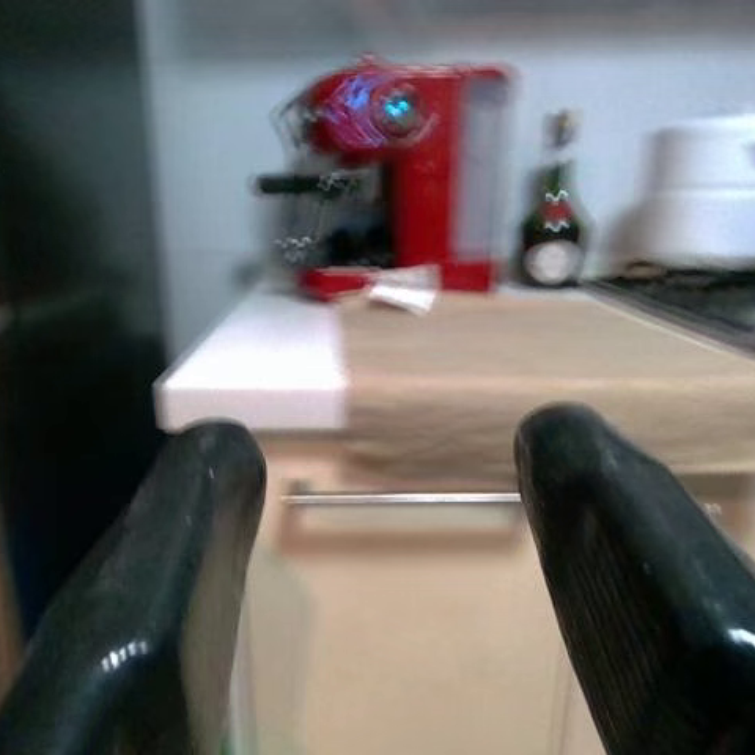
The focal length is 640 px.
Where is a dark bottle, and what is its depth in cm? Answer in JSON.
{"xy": [554, 235], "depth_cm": 88.0}
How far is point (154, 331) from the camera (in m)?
0.914
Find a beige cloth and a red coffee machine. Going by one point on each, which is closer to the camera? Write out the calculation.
Beige cloth: at (445, 381), depth ≈ 49.1 cm
Red coffee machine: at (397, 142), depth ≈ 75.5 cm
Depths: 49.1 < 75.5
Closer: beige cloth
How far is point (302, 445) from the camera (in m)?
0.506
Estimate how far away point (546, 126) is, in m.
0.926
